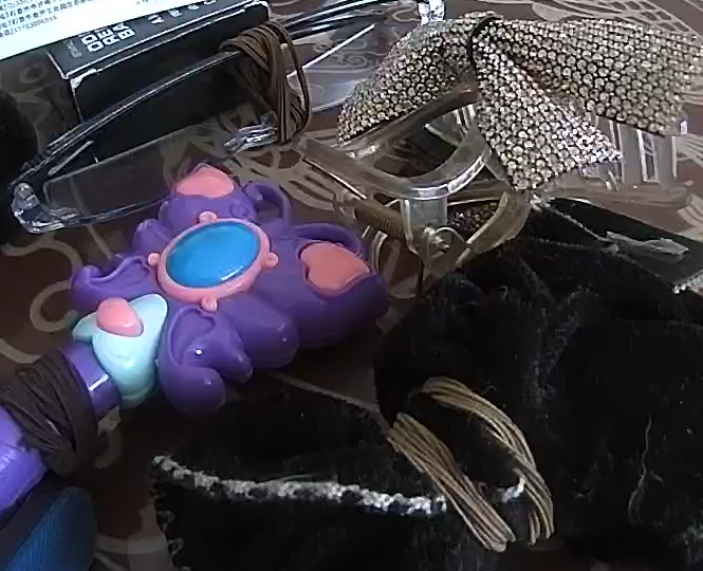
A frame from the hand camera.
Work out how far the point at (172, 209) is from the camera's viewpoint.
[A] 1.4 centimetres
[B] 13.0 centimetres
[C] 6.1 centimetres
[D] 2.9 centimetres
B
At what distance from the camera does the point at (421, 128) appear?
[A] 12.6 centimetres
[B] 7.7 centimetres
A
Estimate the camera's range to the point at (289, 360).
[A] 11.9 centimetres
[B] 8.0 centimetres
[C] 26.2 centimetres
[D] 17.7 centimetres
A
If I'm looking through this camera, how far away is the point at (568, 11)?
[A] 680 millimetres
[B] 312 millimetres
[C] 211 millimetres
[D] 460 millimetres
C
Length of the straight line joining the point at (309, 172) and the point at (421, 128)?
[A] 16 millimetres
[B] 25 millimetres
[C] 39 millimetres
C
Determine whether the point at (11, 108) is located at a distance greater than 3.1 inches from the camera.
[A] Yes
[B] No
A
